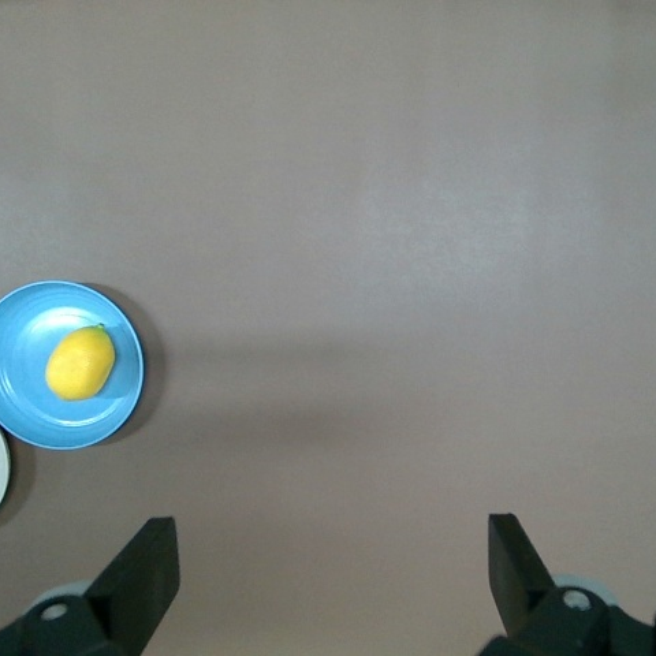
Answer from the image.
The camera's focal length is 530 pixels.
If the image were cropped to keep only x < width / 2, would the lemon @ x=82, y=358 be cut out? no
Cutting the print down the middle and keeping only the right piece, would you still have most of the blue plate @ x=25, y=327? no
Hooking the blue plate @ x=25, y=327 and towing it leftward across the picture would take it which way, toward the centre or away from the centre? away from the centre
